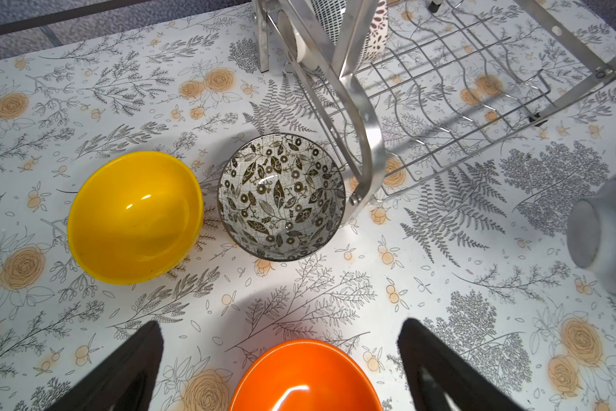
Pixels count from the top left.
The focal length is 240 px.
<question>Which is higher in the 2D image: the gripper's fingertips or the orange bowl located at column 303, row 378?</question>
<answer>In the 2D image, the gripper's fingertips appear higher than the orange bowl located at column 303, row 378.</answer>
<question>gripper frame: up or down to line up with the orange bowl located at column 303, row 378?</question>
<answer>In the tool frame, the vertical direction toward the orange bowl located at column 303, row 378 is down.</answer>
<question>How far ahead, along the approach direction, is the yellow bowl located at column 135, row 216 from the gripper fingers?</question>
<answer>Looks like 15.1 cm.</answer>
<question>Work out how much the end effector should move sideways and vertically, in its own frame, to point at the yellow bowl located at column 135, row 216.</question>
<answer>Aligning the claw with the yellow bowl located at column 135, row 216 in the gripper frame takes 14.7 cm to the left and 4.6 cm down.</answer>
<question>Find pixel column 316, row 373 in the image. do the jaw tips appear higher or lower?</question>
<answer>The jaw tips are higher in the image.</answer>
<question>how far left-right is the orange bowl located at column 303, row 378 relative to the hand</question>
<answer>2.1 cm to the right or so.</answer>
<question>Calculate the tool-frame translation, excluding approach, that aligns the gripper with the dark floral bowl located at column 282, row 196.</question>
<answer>You'd move 0.5 cm to the right and 4.0 cm down.</answer>
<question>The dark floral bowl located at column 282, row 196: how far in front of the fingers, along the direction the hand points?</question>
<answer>18.2 cm ahead.</answer>
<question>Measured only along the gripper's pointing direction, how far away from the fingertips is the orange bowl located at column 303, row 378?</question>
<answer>Something like 5.9 cm.</answer>
